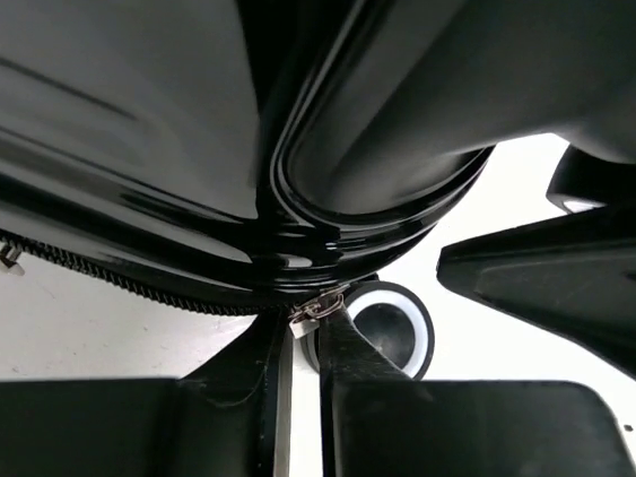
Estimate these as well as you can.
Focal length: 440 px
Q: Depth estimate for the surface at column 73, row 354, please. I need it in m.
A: Approximately 0.204 m.
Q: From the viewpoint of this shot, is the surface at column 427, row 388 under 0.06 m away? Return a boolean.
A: True
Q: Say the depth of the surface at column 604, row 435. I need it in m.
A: Estimated at 0.031 m.
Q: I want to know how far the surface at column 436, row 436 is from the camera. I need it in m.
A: 0.030 m.
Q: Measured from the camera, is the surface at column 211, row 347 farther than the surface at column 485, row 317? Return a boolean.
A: False
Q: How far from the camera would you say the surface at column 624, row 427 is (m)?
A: It's about 0.297 m away.
